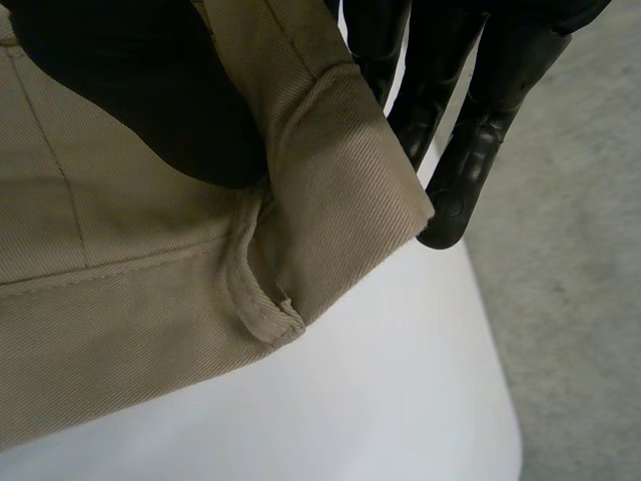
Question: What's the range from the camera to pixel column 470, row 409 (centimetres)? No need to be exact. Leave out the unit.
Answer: 47

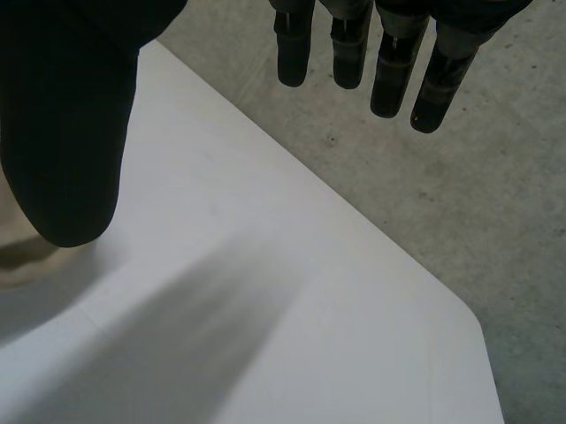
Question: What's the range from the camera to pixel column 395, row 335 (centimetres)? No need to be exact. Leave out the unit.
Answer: 45

